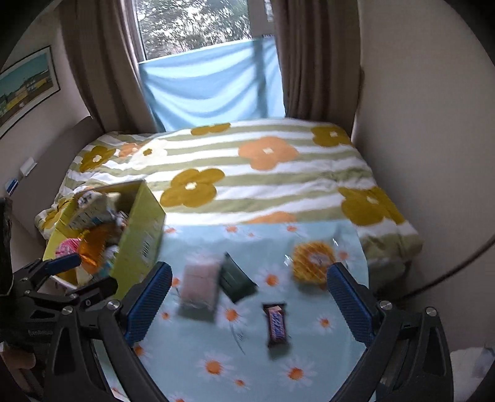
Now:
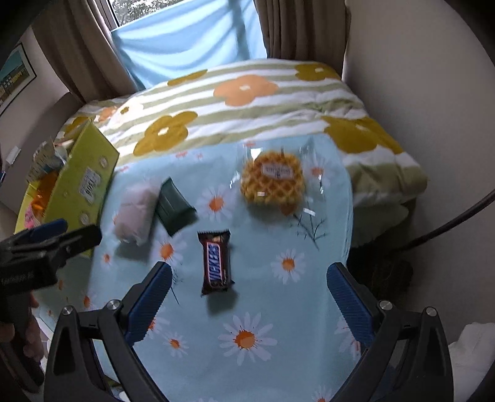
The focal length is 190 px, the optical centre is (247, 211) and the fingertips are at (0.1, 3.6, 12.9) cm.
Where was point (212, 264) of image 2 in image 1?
[275, 326]
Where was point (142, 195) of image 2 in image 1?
[209, 269]
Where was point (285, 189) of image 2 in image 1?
[324, 272]
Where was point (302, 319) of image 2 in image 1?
[333, 357]
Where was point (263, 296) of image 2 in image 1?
[308, 344]
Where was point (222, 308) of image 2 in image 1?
[280, 355]
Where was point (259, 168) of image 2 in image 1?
[305, 256]
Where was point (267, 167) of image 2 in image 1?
[312, 256]
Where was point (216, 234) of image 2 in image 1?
[276, 304]
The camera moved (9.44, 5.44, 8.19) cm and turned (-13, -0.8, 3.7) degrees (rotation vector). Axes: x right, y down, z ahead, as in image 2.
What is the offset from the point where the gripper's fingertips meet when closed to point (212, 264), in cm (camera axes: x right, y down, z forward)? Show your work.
Same point in image 1: (275, 326)
Lens distortion: too large to triangulate
Depth by eye ≈ 19.8 cm
Right of the camera ≈ -3.8 cm
Down from the camera ≈ 5.8 cm
Offset = (right, down, depth) − fingertips = (-3.8, 5.8, 19.8) − (0.1, 3.6, 12.9) = (-3.9, 2.2, 6.9) cm
Between the fingers? no
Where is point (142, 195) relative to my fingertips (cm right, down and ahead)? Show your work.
Same point in image 1: (209, 269)
Lens distortion: too large to triangulate
Depth by eye ≈ 24.2 cm
Right of the camera ≈ -15.1 cm
Down from the camera ≈ -2.3 cm
Offset = (right, down, depth) − fingertips = (-15.1, -2.3, 24.2) − (0.1, 3.6, 12.9) = (-15.2, -5.9, 11.3) cm
Between the fingers? no
